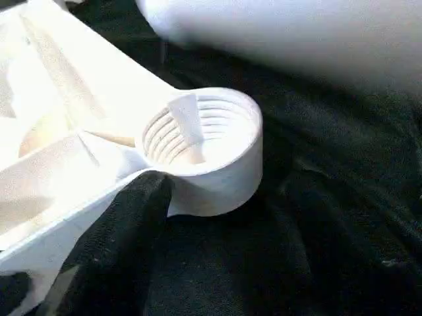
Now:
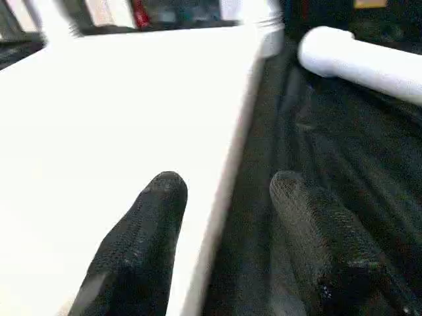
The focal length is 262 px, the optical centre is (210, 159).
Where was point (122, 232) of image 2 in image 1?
on the gripper
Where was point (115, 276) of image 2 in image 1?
on the gripper
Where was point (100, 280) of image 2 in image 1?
on the gripper
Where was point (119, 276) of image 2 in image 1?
on the gripper
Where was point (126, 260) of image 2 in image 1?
on the gripper
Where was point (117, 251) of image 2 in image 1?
on the gripper
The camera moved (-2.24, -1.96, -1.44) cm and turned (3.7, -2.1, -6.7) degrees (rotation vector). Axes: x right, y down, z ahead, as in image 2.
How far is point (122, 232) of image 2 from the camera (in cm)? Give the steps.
Same point in image 1: it moves with the camera, so can't triangulate
Depth by eye ≈ 7.2 cm
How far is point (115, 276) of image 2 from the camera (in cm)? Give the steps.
Same point in image 1: it moves with the camera, so can't triangulate
Depth by eye ≈ 5.9 cm
